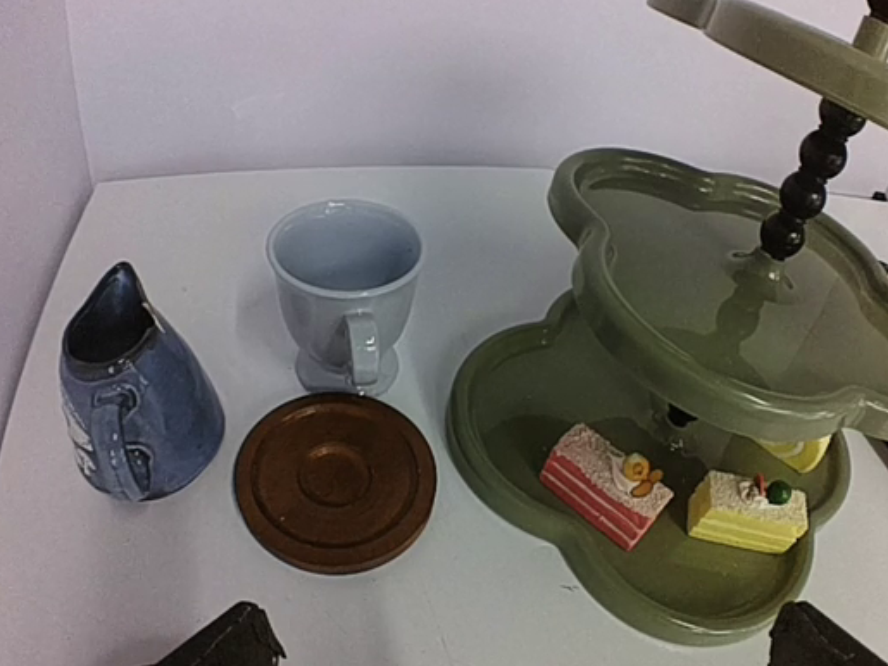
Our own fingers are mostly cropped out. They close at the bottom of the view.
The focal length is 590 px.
the yellow cake at (745,511) depth along approach from fingertips	170 millimeters
left/right shift for the pink cake at (607,483)	right by 41 millimeters
the brown saucer at (331,478) from gripper fingertips	228 millimeters
gripper lateral delta to the dark-blue cup at (131,401)	left by 182 millimeters
gripper advance to level with the pink cake at (607,483)	173 millimeters
the yellow cake at (745,511) offset from gripper (L/R)	right by 120 millimeters
the dark-blue cup at (131,401) along-axis offset from the fingertips	132 millimeters
